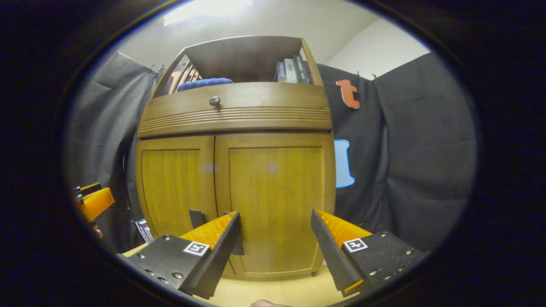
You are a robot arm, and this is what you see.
In this picture, how far from the camera is the spot at pixel column 364, row 235? In inches, please. Just the number.
3
The spot at pixel column 295, row 247: less than 21 inches from camera?
Yes
Distance from the spot at pixel column 272, row 57 to the spot at pixel column 364, row 235? In inches, please. Just the number.
32
Can you estimate how far the spot at pixel column 265, row 110 is from the spot at pixel column 190, row 161? In inches, please. Just the number.
8
